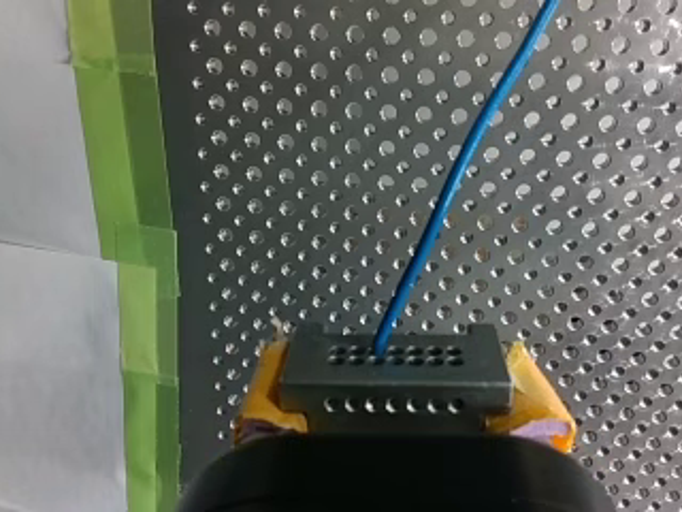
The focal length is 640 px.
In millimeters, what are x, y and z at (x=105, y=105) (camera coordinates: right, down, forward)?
(-138, -88, 394)

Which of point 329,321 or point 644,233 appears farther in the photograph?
point 329,321

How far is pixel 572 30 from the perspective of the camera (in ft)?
1.09

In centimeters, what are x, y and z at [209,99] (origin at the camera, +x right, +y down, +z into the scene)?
(-7.5, -9.0, 38.0)

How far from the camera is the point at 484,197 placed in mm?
369

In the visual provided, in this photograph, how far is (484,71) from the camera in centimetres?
34.6

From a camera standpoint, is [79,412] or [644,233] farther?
[79,412]

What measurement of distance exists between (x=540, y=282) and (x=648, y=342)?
77 millimetres

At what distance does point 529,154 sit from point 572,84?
0.04m

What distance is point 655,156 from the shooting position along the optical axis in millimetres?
344

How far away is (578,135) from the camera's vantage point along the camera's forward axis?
34.8 centimetres

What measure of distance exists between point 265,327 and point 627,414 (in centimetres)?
24.2

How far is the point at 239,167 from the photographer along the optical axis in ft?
1.28

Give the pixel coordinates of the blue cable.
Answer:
(457, 171)

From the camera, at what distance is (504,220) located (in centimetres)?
37.1

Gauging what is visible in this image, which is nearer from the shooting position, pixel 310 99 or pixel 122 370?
pixel 310 99

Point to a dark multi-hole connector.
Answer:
(395, 370)

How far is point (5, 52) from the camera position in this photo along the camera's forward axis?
39.5 cm

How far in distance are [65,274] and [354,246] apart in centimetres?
19.7
